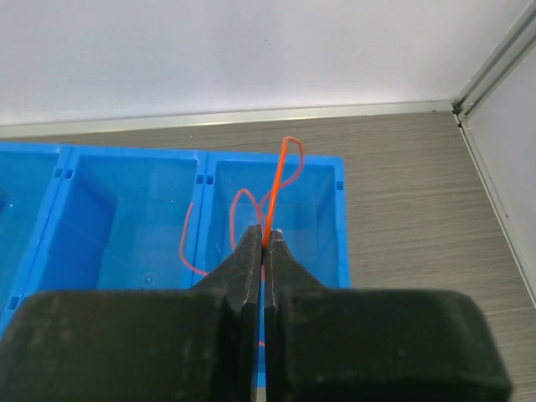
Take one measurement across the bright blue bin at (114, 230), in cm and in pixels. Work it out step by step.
True size ≈ 14.9 cm
Edges: (49, 220), (198, 226)
Size in pixels = √((198 − 49)² + (226 − 220)²) = 149 px
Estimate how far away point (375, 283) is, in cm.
42.4
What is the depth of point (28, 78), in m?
0.446
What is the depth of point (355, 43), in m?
0.452
